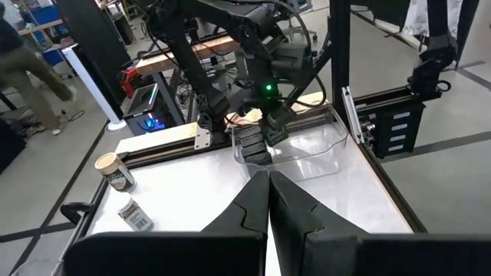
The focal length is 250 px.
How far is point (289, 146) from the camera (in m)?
0.694
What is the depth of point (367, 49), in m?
2.980
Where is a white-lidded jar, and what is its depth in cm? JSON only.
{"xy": [132, 214], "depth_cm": 54.4}
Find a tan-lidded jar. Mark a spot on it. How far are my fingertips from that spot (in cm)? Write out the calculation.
Where the fingertips would meet: at (270, 183), depth ≈ 11.0 cm
Tan-lidded jar: at (110, 165), depth ≈ 64.8 cm
Ahead = object depth - fingertip depth = 64.8 - 11.0 = 53.8 cm
Right of the fingertips ≈ -36.9 cm
Down from the fingertips ≈ 4.6 cm
Distance = √(ahead² + right² + down²) = √(53.8² + (-36.9)² + 4.6²) = 65.4 cm
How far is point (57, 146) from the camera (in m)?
2.987
